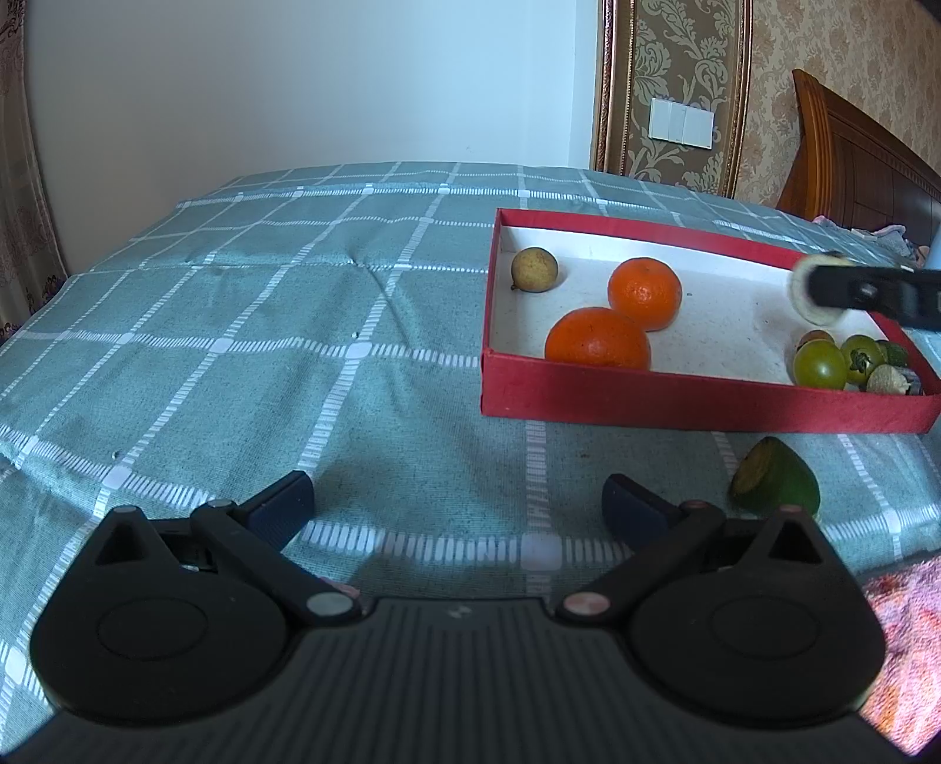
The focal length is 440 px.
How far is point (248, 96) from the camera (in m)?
0.66
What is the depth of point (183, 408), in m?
0.19
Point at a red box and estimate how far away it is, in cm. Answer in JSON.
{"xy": [736, 324], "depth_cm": 25.2}
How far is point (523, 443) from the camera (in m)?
0.18
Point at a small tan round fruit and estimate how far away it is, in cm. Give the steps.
Location: (534, 269)
Edges: (511, 269), (558, 269)
Apparent span = 558 - 511 = 47 px
Physical span ≈ 2.9 cm
Depth = focal length * physical span / apparent span = 440 * 2.9 / 47 = 27.1 cm
